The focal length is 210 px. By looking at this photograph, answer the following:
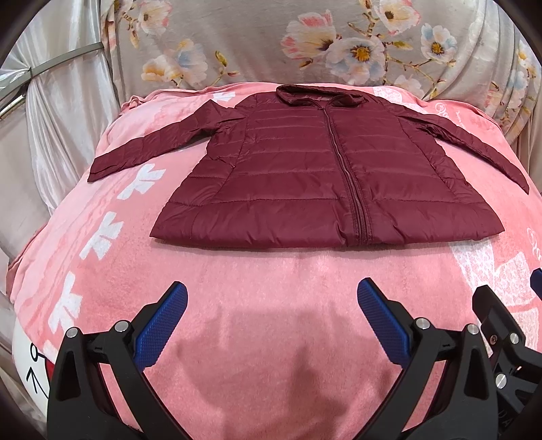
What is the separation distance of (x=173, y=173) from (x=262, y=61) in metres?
0.51

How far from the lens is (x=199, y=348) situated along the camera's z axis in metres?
0.16

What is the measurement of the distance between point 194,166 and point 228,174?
0.10 m

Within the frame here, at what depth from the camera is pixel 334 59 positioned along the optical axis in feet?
1.67

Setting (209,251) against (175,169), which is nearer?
(209,251)

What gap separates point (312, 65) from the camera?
21.50 inches

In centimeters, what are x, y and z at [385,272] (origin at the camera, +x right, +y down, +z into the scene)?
(11.7, 5.5, 18.5)

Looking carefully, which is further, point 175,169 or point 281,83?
point 281,83

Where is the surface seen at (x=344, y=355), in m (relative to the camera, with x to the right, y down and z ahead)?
(0.062, 0.115, 0.141)

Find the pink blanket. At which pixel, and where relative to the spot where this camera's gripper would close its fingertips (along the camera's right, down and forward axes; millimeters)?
(271, 305), offset (1, 45, 52)

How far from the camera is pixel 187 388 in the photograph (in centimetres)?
13.0

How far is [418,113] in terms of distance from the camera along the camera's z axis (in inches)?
16.01

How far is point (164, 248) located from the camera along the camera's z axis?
0.24m

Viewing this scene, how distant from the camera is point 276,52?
52.0 centimetres

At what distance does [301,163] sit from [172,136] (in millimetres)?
357

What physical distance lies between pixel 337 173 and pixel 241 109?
14.96 inches

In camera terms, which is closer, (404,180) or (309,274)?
(309,274)

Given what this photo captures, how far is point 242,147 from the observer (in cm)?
36.9
